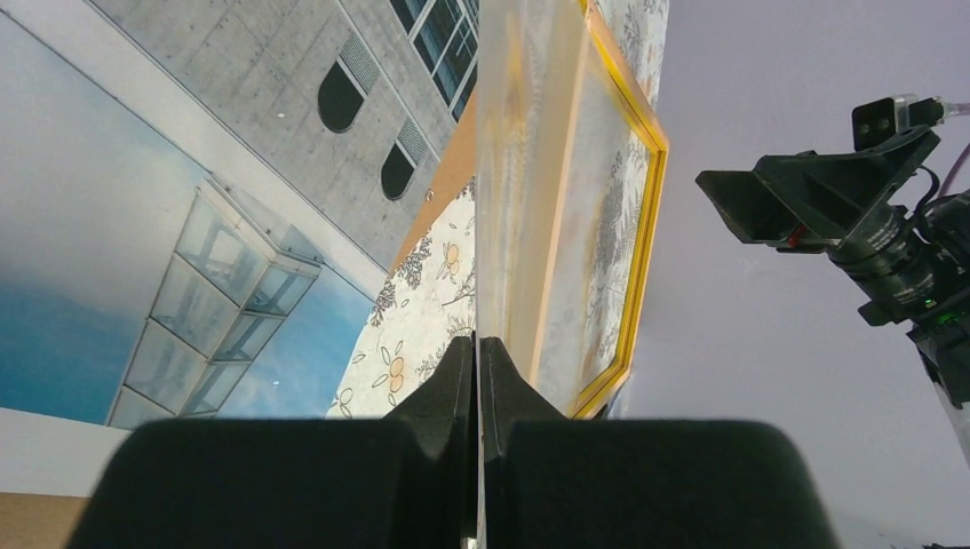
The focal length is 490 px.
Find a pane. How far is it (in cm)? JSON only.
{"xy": [166, 365], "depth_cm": 11.7}
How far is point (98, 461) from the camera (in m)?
0.108
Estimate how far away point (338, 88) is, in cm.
14.9
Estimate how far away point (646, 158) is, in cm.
64.6
